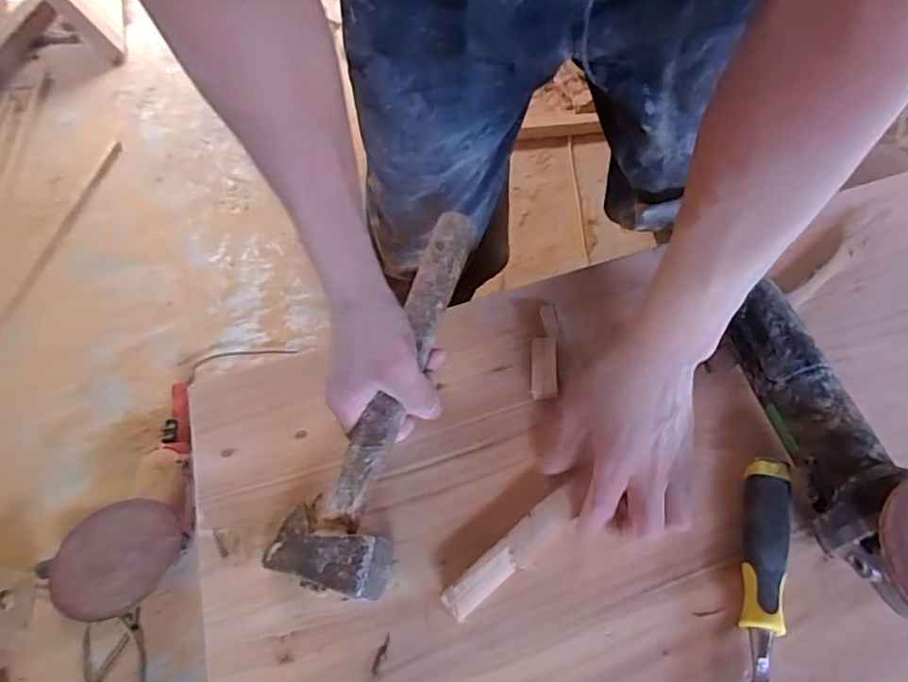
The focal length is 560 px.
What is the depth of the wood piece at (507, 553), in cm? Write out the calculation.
Edges: (446, 610), (572, 495)
Actual size across the line of sight ≈ 12.3 cm
Apparent size = √((572 − 446)² + (610 − 495)²) = 171 px
Distance = focal length × actual size / apparent size = 560 × 12.3 / 171 = 40.3 cm
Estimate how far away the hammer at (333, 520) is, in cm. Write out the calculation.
Edges: (470, 219), (286, 574)
Actual size across the line of sight ≈ 31.8 cm
Apparent size = √((470 − 286)² + (574 − 219)²) = 400 px
Distance = focal length × actual size / apparent size = 560 × 31.8 / 400 = 44.5 cm
